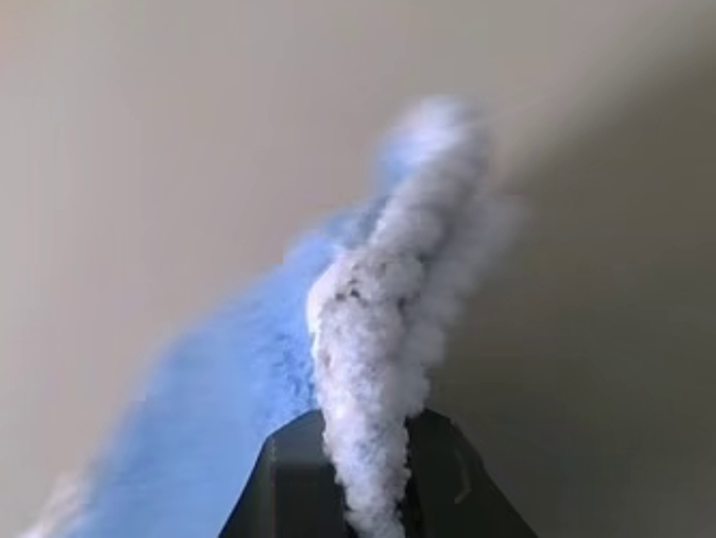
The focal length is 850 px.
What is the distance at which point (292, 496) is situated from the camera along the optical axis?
0.066 meters

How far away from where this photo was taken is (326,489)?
0.218 ft

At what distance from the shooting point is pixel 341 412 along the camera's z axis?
0.235 feet

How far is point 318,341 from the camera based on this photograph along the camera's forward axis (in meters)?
0.077

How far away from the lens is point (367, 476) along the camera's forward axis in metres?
0.068

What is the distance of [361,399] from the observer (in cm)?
7.2
